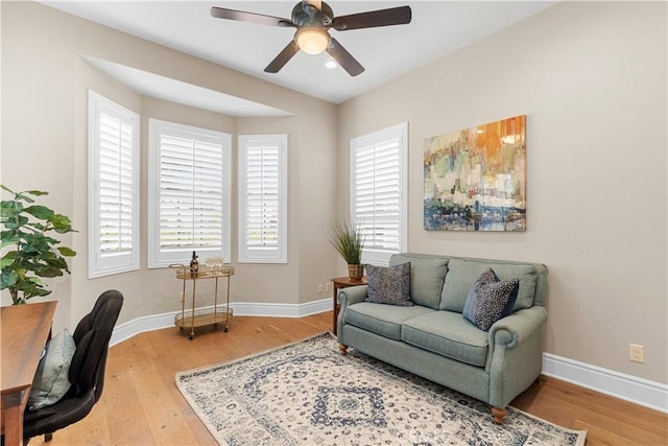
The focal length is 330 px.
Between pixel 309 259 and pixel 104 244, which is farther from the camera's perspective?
pixel 309 259

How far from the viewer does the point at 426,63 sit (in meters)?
3.62

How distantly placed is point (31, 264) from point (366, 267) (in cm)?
270

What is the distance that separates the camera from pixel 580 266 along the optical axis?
8.42 ft

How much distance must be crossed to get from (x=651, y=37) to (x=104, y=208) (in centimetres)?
470

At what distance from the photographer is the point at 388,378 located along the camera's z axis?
8.79 feet

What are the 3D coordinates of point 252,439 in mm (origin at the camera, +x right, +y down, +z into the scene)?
(-484, 1277, 1937)

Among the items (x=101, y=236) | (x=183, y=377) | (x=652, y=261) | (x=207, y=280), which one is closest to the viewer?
(x=652, y=261)

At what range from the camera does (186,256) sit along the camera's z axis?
411cm

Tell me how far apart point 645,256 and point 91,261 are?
4.54m

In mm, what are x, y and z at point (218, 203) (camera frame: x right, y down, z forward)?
(-1536, -264, 4363)

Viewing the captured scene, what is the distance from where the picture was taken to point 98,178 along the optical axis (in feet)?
10.4

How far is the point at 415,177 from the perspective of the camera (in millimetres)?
3764

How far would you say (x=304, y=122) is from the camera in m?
4.50

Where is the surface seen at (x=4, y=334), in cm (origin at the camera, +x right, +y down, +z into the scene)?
(-140, 47, 139)

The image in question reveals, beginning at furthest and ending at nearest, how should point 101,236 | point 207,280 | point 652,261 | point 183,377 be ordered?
point 207,280 > point 101,236 > point 183,377 > point 652,261

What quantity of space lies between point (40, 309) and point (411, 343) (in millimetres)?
2366

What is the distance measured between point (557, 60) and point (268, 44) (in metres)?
2.59

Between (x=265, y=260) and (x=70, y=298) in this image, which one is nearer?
(x=70, y=298)

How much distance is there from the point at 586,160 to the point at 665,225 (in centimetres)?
66

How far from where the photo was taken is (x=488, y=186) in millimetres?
3053

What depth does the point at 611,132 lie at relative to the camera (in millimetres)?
2416

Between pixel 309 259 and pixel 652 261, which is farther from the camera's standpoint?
pixel 309 259
